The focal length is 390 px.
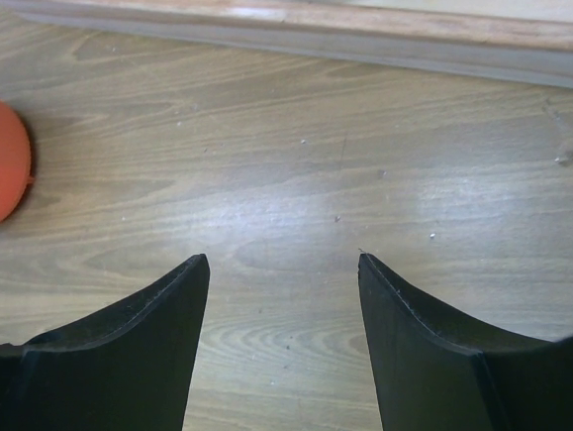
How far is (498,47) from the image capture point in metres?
0.23

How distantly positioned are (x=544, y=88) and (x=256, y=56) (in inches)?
8.74

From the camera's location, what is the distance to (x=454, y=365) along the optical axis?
0.06m

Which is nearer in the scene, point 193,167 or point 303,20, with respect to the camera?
point 303,20

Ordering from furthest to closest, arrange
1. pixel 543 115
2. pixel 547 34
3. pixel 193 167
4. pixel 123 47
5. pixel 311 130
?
pixel 123 47 > pixel 193 167 > pixel 311 130 > pixel 543 115 > pixel 547 34

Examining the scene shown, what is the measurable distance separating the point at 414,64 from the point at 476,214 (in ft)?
0.39

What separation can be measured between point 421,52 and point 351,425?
273 mm

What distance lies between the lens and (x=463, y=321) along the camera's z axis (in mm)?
81

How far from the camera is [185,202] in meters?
0.35

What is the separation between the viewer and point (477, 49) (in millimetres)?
236

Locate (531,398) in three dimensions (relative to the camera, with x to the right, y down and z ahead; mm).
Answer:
(29, 21, 44)

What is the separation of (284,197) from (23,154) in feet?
0.86

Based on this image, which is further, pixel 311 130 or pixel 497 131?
pixel 311 130

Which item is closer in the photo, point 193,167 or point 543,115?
point 543,115

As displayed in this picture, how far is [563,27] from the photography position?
0.693 ft

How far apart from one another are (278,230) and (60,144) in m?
0.26

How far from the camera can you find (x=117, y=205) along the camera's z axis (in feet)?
1.22

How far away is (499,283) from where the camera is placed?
261 millimetres

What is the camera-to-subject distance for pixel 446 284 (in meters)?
0.27

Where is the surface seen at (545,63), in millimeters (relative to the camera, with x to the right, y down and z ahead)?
(160, -93, 231)

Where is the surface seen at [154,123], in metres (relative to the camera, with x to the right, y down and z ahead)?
(-0.123, -0.086, 0.364)

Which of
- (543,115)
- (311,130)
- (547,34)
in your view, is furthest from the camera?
(311,130)

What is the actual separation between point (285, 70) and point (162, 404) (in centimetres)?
28.3
